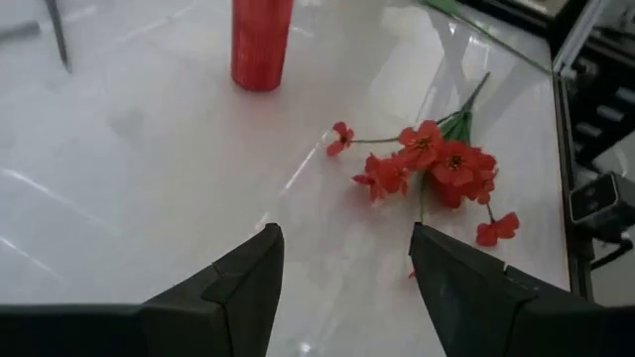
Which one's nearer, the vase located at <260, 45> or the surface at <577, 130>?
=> the vase located at <260, 45>
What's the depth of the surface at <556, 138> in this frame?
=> 40.2 centimeters
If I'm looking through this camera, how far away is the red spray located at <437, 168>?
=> 24.5 centimeters
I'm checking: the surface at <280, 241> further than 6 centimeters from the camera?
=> yep
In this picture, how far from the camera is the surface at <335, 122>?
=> 32.0 centimeters
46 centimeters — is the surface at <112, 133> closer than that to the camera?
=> yep
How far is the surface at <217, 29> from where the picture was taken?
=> 35.7 centimeters
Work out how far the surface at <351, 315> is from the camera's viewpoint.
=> 21.9 centimeters
